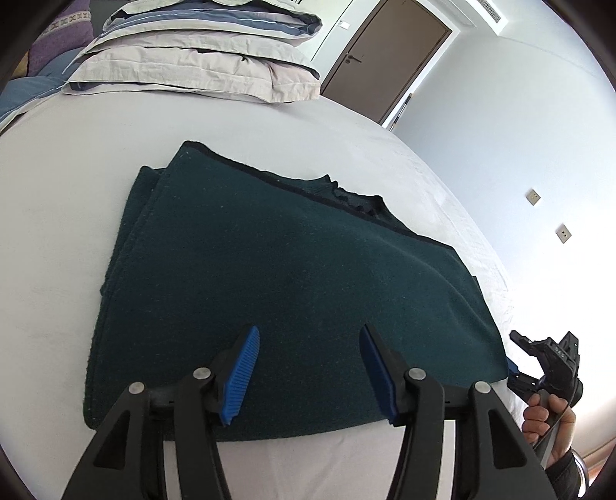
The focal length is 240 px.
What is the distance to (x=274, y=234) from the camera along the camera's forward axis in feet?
0.674

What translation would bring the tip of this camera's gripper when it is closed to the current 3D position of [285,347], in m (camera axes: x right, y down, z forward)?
(-0.016, 0.018, 0.016)

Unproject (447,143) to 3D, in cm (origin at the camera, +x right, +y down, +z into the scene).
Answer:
(119.3, -106.3, 158.0)

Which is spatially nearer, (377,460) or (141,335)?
(141,335)

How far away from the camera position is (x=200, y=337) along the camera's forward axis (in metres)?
0.123

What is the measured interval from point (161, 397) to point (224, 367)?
0.092 ft

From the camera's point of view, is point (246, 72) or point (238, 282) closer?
point (238, 282)

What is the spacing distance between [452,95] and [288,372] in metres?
2.577

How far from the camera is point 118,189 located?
0.164m

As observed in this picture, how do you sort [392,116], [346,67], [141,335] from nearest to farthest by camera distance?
[141,335], [346,67], [392,116]

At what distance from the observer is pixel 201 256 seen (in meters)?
0.156

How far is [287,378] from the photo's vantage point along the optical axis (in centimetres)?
13.4

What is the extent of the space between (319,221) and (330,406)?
0.597 ft

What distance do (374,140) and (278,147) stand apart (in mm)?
561

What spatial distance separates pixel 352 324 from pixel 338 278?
0.141 feet

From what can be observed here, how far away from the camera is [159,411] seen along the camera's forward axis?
5.7 centimetres

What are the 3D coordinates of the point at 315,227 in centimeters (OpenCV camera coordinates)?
(0.6, -3.9, 23.9)

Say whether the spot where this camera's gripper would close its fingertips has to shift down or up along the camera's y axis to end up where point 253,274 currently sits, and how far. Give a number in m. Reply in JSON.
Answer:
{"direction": "up", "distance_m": 0.029}

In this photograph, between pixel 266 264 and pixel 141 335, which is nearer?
pixel 141 335

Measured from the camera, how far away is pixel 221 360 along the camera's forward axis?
83 millimetres

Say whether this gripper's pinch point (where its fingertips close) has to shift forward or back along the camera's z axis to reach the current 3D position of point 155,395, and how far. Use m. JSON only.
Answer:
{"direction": "back", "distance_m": 0.068}

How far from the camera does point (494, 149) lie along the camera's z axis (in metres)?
1.162

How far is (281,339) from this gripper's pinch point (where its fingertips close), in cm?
2.9

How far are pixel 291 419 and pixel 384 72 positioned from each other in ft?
9.480

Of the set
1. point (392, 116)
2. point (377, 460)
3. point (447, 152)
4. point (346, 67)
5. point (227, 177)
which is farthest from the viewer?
point (392, 116)

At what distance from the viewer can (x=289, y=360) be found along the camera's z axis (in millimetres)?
142

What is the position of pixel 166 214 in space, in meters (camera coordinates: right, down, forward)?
(-0.115, -0.041, 0.161)
